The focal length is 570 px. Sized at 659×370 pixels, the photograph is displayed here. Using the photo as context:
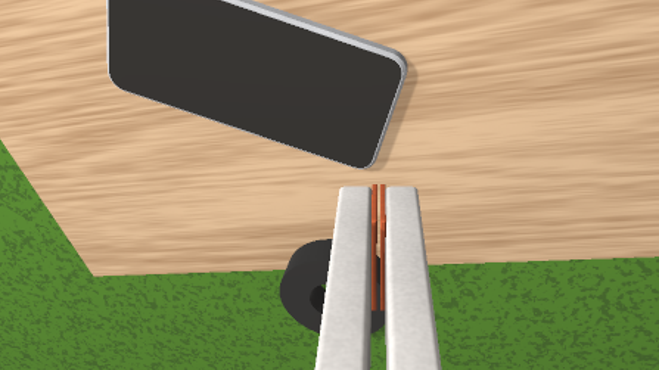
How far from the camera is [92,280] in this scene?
17.27 inches

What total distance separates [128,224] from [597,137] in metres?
0.295

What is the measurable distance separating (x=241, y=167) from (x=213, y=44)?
0.263 feet

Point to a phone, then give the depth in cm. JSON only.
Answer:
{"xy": [249, 65], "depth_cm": 28.4}

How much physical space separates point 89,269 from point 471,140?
29.5 centimetres

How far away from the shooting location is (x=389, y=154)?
306 mm

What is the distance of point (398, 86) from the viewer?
271 mm

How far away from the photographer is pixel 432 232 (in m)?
0.333

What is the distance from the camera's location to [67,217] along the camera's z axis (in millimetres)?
400

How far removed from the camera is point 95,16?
29.8 centimetres

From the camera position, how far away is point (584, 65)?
0.250 meters

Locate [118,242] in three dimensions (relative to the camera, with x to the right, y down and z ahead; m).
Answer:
(-0.143, 0.039, 0.404)

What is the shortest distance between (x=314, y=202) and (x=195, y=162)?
0.243ft

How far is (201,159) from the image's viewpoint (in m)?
0.341

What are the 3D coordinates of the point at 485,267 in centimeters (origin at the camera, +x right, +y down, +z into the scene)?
(9.5, 5.0, 34.1)
